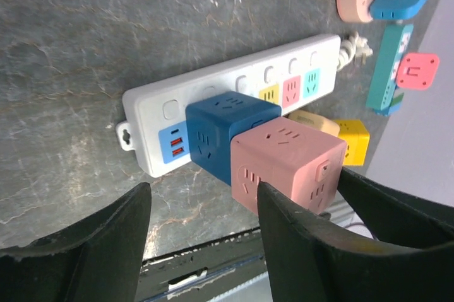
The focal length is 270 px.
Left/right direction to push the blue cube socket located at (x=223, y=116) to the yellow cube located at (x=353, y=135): right.
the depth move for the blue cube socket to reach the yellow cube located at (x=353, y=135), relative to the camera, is farther
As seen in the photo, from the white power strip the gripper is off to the left.
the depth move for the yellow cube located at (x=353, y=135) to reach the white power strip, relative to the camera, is closer
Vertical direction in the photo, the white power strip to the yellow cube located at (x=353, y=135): down.
